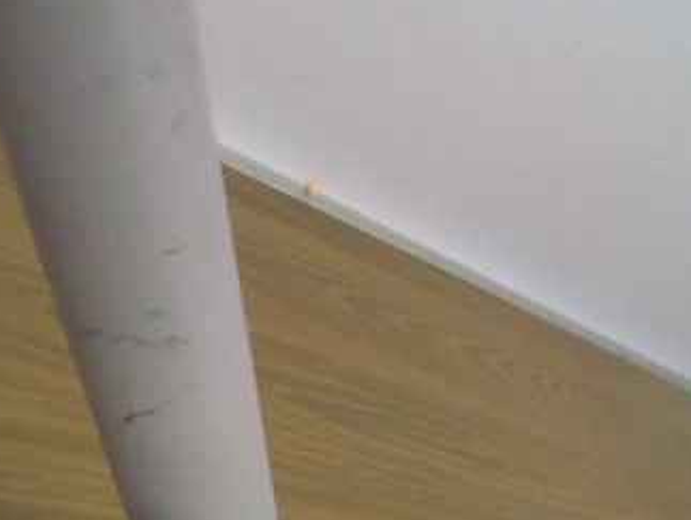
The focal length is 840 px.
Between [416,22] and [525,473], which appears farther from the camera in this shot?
[525,473]

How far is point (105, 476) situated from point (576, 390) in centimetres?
37.5

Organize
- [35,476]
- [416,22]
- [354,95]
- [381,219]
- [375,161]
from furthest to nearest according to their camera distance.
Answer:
[381,219] → [375,161] → [354,95] → [416,22] → [35,476]

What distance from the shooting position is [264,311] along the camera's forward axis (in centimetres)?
38.4

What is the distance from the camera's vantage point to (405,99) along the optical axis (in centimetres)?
46.2

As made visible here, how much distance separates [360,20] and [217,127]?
0.309 feet

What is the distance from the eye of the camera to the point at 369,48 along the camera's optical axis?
1.409 ft

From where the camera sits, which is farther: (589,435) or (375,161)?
(589,435)

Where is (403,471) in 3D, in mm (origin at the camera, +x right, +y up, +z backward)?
(26, -98, -390)

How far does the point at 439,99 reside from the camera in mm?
466

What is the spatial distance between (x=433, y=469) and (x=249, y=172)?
7.21 inches

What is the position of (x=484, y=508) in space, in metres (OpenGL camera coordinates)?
(0.068, -0.123, -0.420)

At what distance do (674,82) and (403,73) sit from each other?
0.511 ft

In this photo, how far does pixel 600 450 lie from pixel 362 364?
0.21m

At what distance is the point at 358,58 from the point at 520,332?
22.1cm

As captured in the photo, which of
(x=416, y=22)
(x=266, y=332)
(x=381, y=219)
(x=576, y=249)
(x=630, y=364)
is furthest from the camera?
(x=630, y=364)

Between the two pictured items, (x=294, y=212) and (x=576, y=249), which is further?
(x=576, y=249)

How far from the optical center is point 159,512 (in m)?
0.07

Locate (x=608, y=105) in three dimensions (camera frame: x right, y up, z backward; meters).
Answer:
(0.145, 0.085, -0.494)

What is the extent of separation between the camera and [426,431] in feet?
1.38

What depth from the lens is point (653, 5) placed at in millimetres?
444

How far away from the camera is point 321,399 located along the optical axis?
0.38 metres

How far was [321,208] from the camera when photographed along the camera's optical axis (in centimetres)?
51.1
